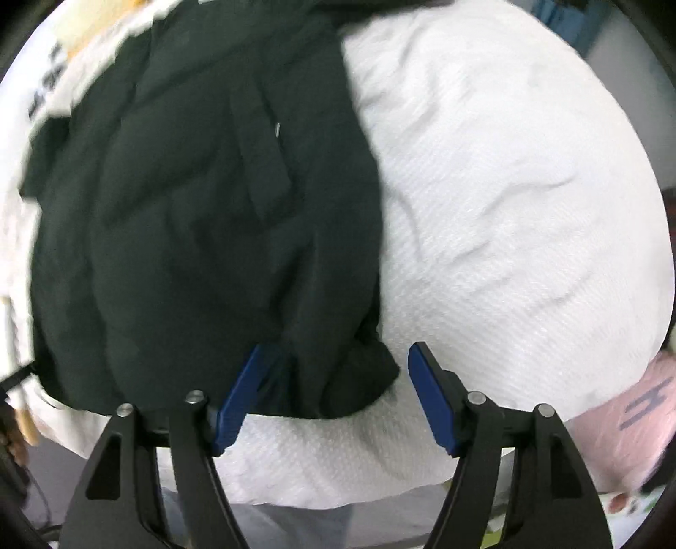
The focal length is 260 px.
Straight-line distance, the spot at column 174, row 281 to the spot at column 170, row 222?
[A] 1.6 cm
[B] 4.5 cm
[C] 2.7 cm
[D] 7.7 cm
B
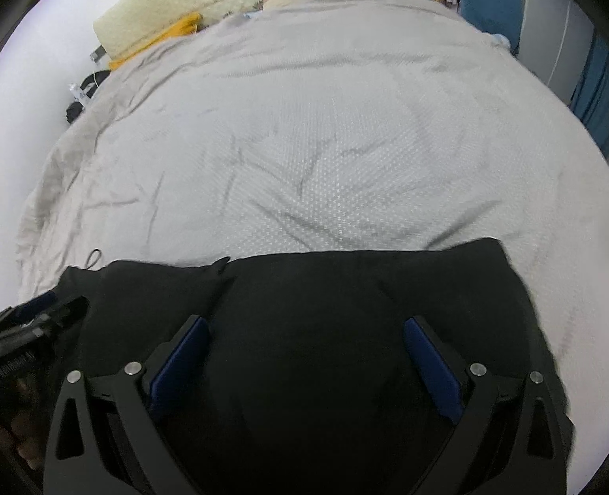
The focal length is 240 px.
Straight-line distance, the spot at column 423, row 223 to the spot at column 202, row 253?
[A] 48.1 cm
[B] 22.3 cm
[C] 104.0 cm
B
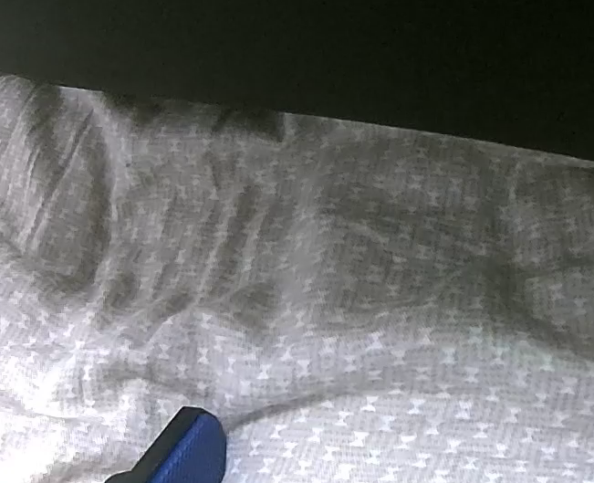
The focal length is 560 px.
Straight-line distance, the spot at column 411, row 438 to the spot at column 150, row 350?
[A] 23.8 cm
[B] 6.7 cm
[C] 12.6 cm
B
